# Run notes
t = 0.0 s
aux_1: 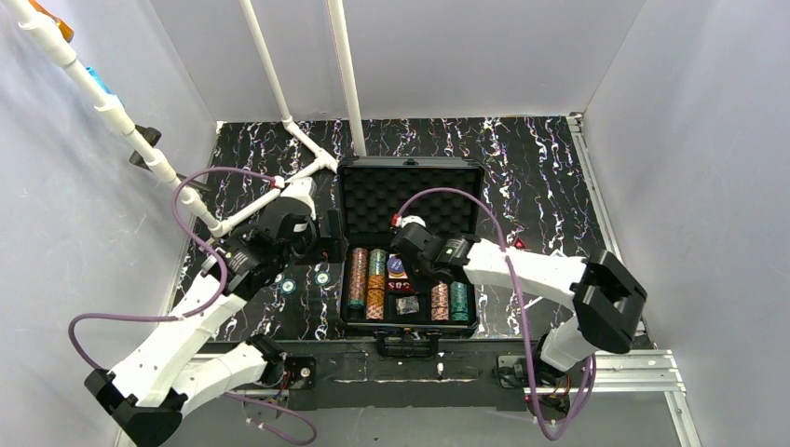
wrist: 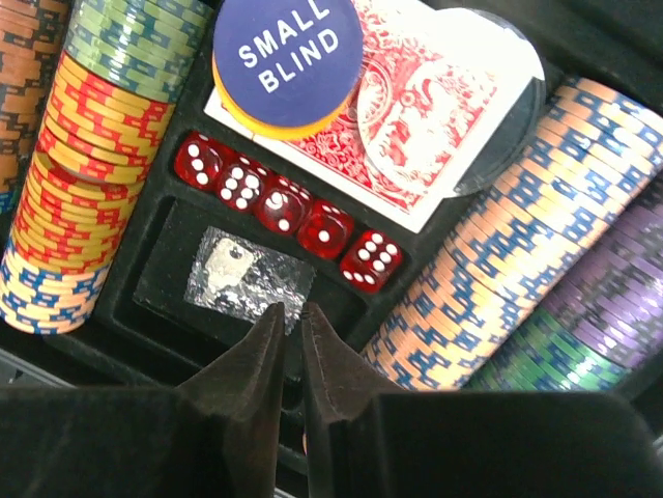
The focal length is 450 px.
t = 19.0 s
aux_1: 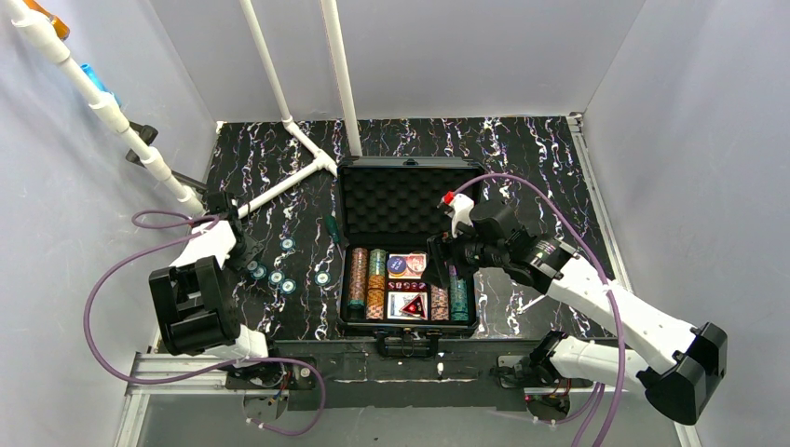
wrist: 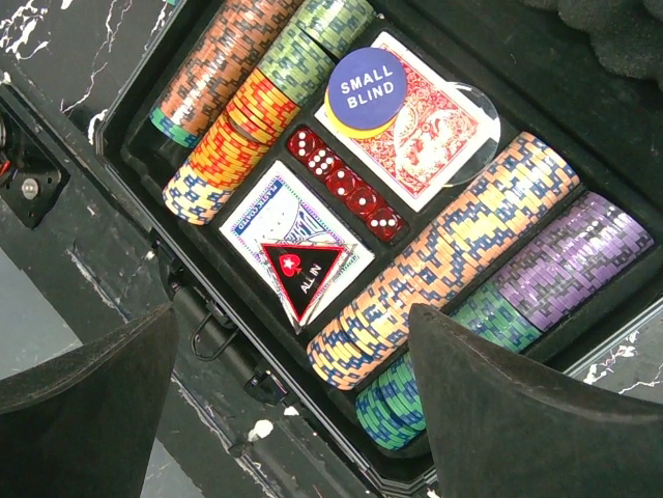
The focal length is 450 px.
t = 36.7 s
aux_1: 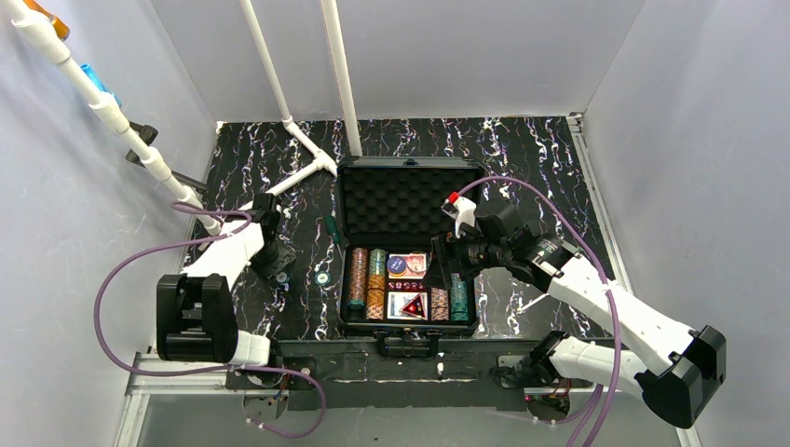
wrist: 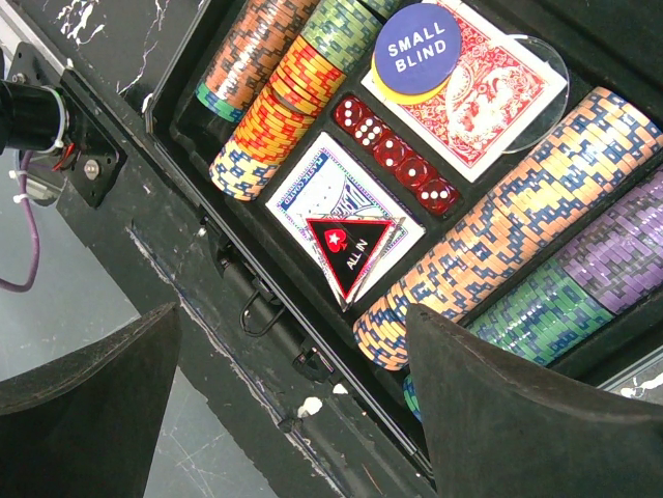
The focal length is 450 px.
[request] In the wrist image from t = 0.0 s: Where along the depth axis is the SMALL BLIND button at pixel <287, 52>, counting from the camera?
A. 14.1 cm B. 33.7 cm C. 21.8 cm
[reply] A. 14.1 cm
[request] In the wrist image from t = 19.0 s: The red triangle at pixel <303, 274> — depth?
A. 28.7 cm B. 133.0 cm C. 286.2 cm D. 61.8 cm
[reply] A. 28.7 cm
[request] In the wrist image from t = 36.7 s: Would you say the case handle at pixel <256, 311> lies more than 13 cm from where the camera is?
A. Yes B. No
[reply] A. Yes
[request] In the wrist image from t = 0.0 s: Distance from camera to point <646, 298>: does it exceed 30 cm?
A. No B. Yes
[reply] A. No
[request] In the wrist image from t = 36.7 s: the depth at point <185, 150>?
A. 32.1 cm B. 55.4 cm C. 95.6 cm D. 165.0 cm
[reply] A. 32.1 cm
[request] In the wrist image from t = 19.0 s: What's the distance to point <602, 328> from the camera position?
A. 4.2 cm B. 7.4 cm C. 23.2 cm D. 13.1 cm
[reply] C. 23.2 cm
